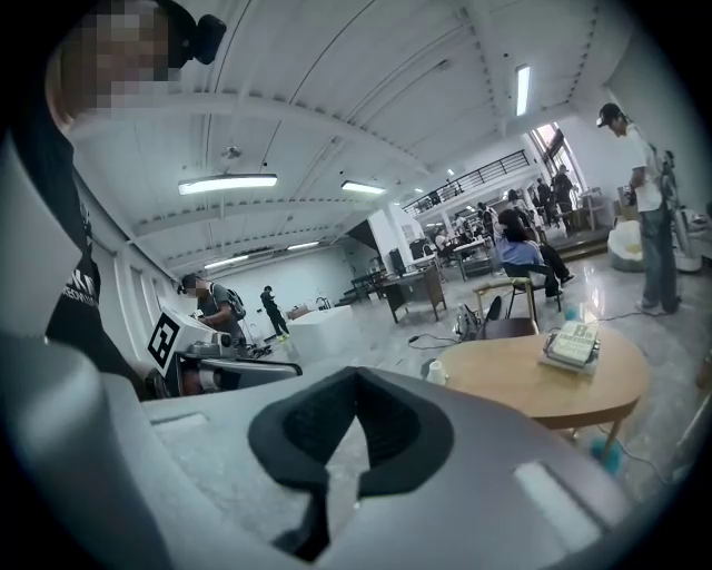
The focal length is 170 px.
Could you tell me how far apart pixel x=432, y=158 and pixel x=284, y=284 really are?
16.6 ft
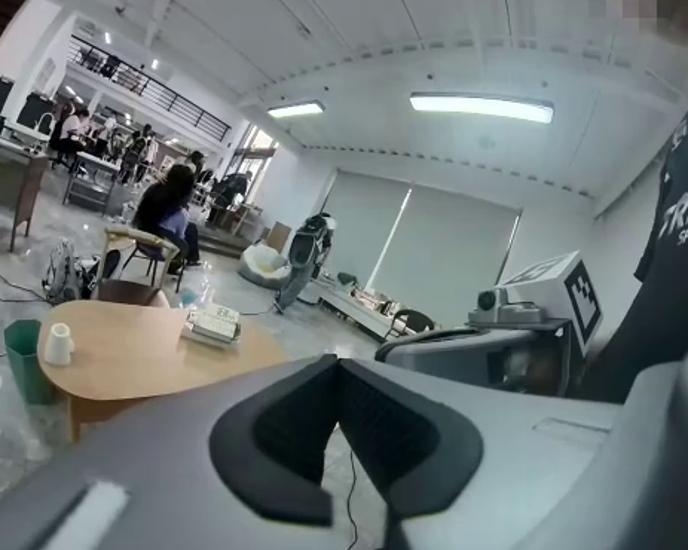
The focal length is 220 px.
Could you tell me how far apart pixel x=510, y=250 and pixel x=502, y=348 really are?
11.0 ft
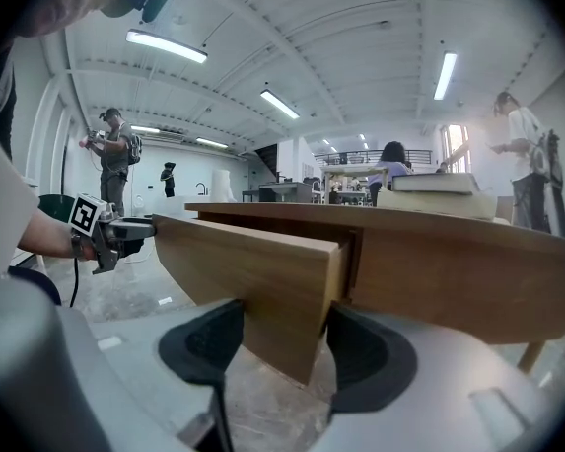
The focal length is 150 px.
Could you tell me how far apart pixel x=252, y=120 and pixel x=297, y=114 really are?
5.0 ft
